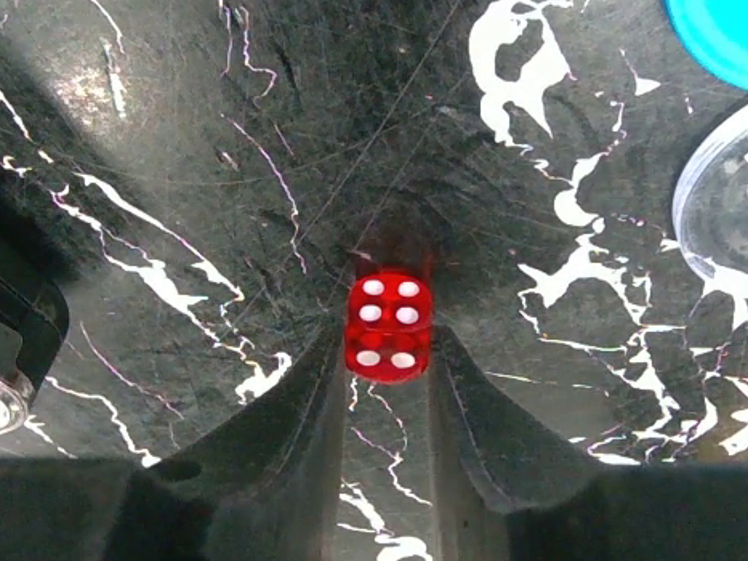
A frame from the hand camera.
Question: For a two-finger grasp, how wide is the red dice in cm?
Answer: approx. 1.7 centimeters

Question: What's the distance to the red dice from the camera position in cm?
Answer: approx. 14.8 centimeters

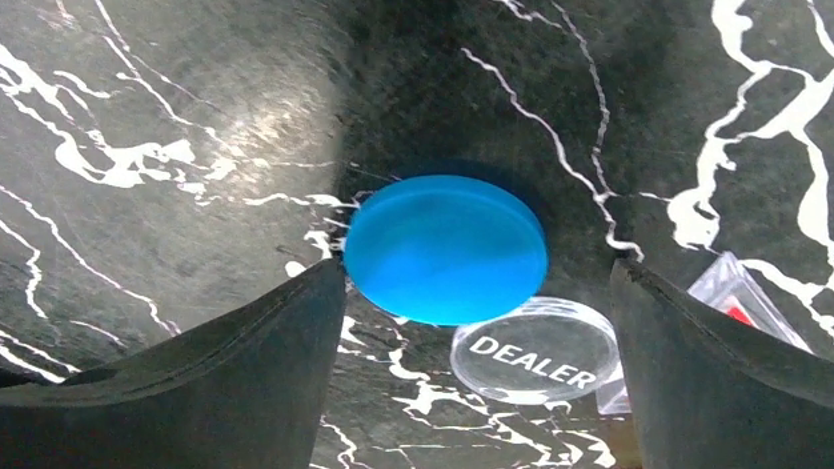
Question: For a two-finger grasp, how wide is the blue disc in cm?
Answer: approx. 4.8 centimeters

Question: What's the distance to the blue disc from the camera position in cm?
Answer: approx. 13.6 centimeters

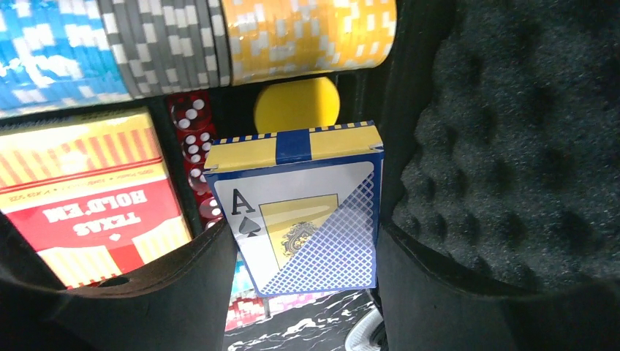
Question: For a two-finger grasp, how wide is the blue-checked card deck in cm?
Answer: approx. 5.9 centimeters

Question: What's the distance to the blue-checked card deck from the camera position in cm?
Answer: approx. 11.3 centimeters

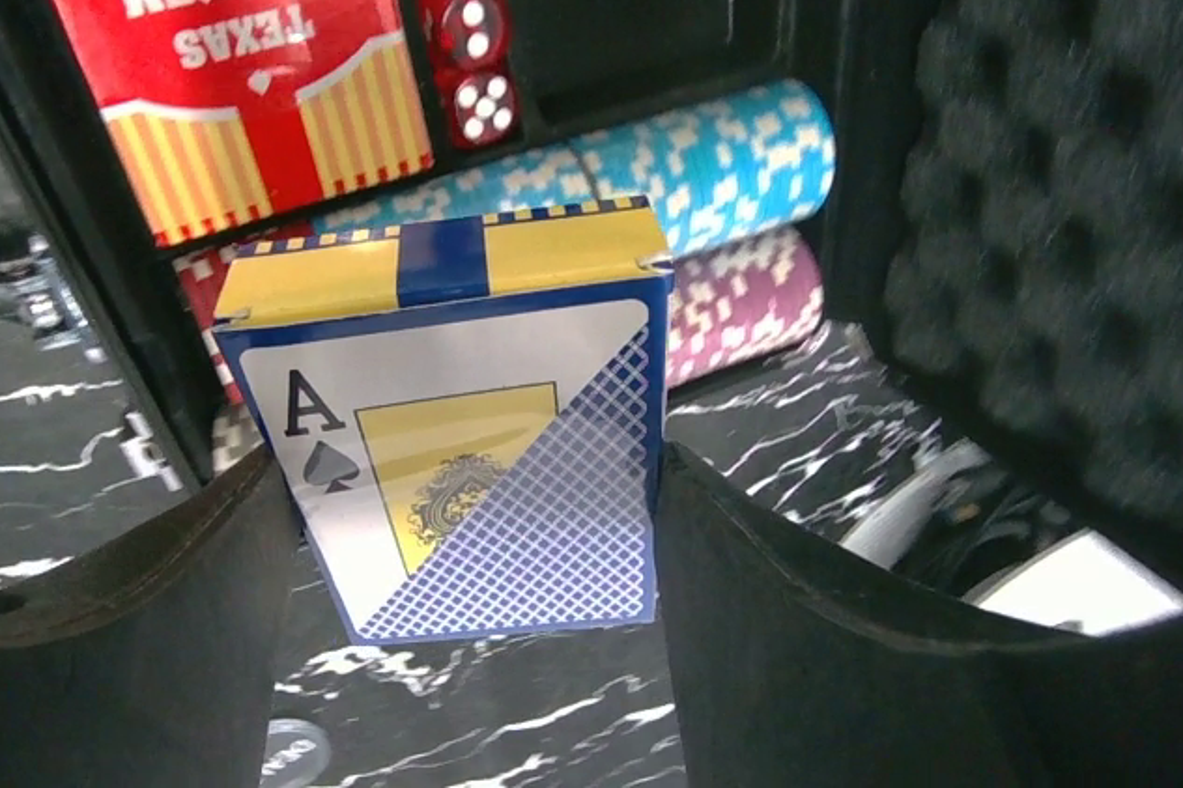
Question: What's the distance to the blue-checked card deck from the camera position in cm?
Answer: approx. 11.4 centimeters

